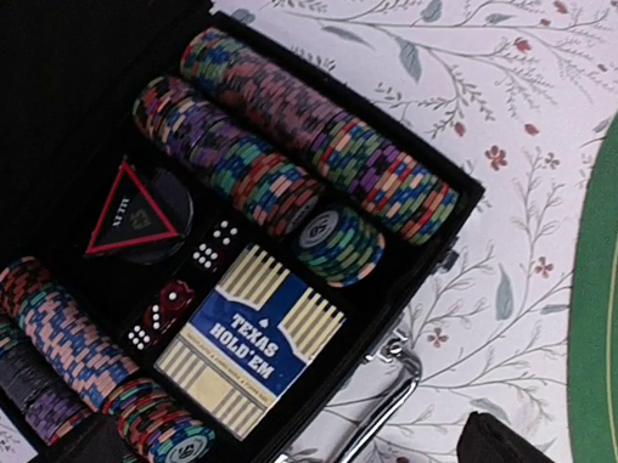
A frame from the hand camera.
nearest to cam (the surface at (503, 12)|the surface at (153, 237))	surface at (153, 237)
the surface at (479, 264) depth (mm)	243
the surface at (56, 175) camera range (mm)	217
